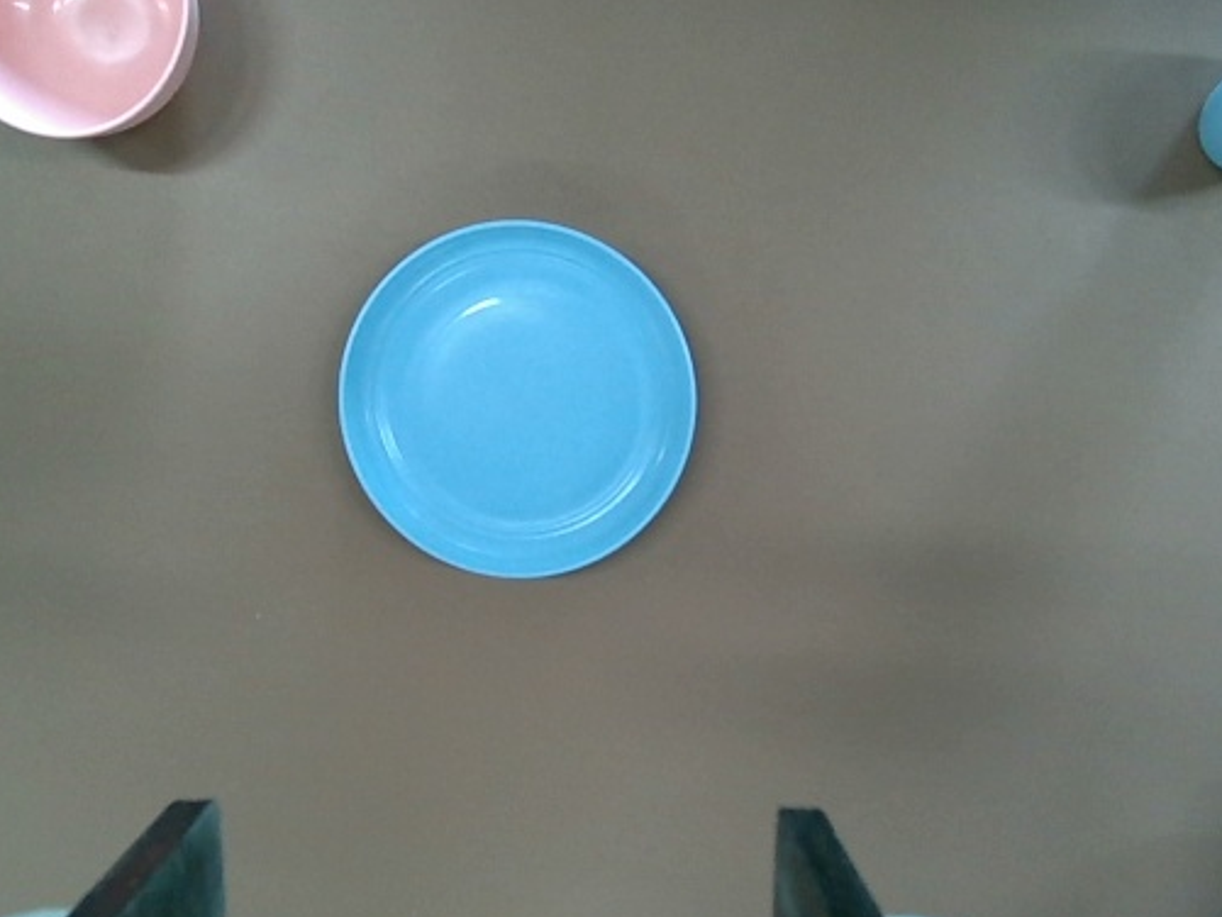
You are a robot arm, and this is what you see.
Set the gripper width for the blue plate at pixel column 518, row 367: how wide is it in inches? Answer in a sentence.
From the image, the width of the blue plate at pixel column 518, row 367 is estimated at 7.9 inches.
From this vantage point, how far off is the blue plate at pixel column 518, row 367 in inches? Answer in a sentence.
The z-distance from the camera to the blue plate at pixel column 518, row 367 is 21.3 inches.
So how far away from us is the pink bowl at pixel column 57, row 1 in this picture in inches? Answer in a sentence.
The range from the camera to the pink bowl at pixel column 57, row 1 is 19.8 inches.
